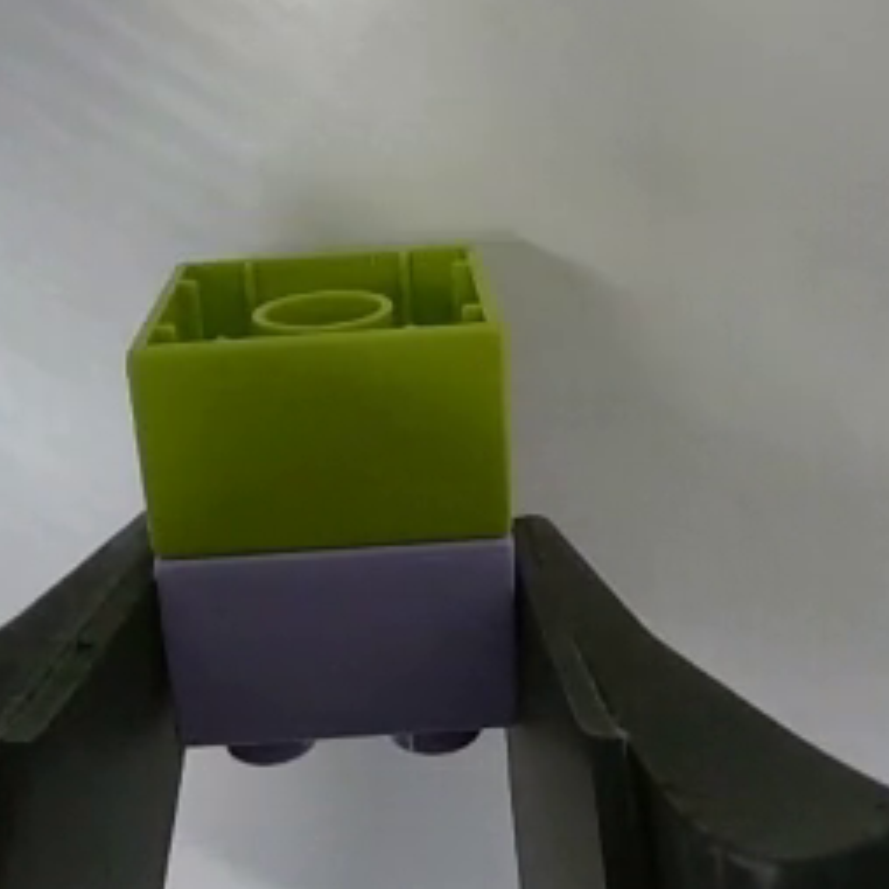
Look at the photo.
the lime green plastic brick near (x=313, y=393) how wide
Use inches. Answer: 1.2in.
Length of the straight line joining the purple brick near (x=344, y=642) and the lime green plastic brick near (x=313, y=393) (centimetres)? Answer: 2.4cm.
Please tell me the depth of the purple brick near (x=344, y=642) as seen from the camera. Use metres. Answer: 0.122m.
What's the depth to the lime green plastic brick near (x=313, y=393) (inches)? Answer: 4.5in.
